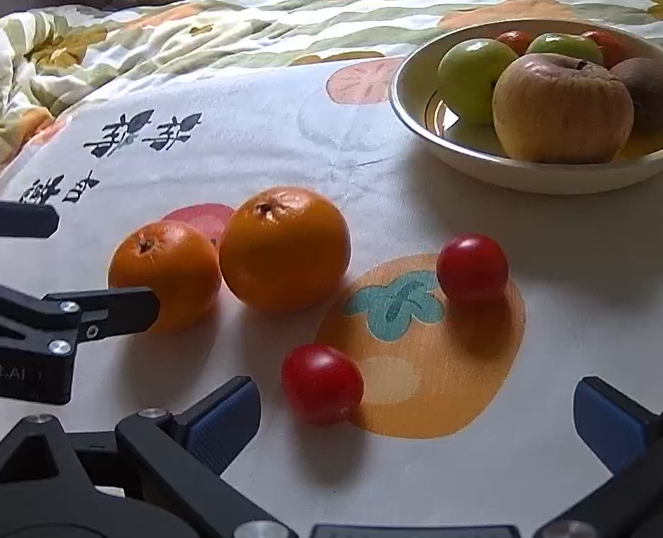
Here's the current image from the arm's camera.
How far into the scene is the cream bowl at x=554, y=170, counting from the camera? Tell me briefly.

Somewhere near 227 millimetres.

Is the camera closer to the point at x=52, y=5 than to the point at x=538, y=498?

No

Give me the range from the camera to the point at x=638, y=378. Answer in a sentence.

The point at x=638, y=378 sits about 183 millimetres away.

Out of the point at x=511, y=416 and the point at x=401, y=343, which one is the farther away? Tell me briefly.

Probably the point at x=401, y=343.

